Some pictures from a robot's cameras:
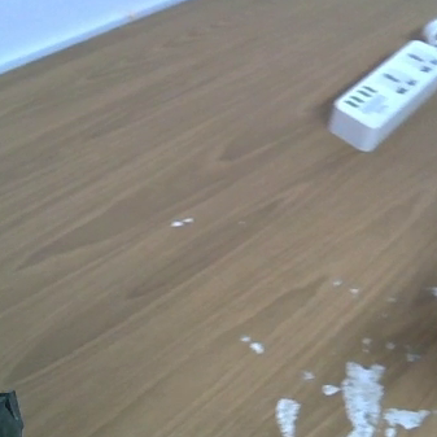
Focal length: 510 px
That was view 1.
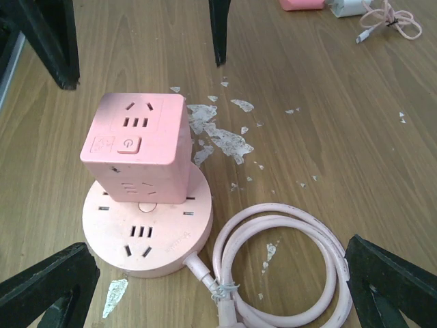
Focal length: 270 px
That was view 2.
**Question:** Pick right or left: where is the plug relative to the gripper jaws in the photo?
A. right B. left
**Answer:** B.

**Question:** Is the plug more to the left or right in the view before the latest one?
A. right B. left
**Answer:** A.

